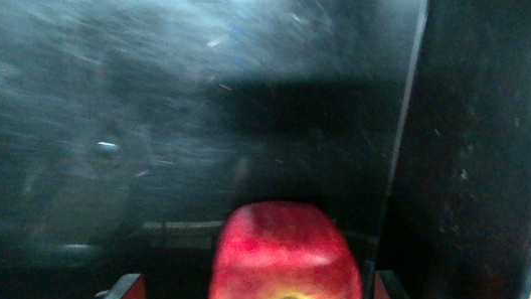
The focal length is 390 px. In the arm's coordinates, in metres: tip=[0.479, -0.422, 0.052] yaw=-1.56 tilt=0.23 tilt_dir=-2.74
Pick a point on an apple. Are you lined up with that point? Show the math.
Apple: at (284, 285)
Going straight down, the gripper lands at: (262, 280)
Offset right in the picture ≈ 0.008 m
Offset up in the picture ≈ 0.004 m
Picture right, in the arm's axes = (cos(yaw), sin(yaw)) = (cos(-1.56), sin(-1.56)) = (0.011, -1.000)
Picture up, in the arm's axes = (-sin(yaw), cos(yaw)) = (1.000, 0.011)
Move = offset right × picture right + offset up × picture up = 0.008 × (0.011, -1.000) + 0.004 × (1.000, 0.011) = (0.004, -0.008) m
Target = tip + move = (0.479, -0.422) + (0.004, -0.008) = (0.483, -0.430) m
Distance to move = √(0.004² + (-0.008)²) = 0.009 m
Lined up (within 0.02 m)? 0.009 < 0.02, so yes
